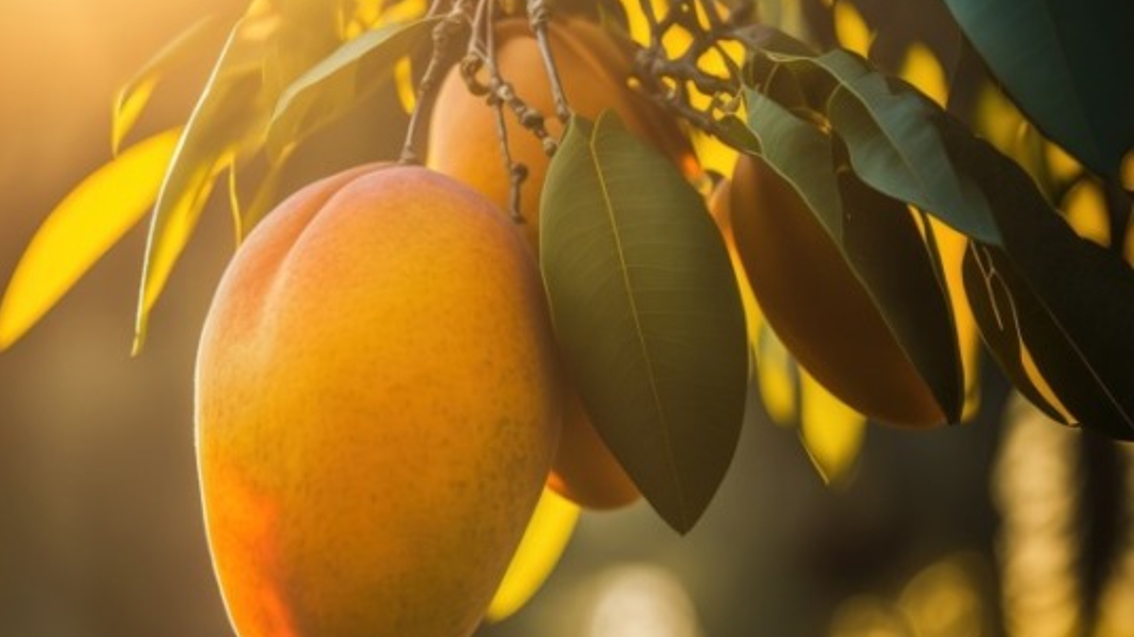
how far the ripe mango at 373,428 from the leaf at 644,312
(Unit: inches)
2.4
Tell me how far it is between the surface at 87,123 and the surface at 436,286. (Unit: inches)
11.5
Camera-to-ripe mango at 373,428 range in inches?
19.2
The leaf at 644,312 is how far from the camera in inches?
19.4
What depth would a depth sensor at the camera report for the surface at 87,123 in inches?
30.2
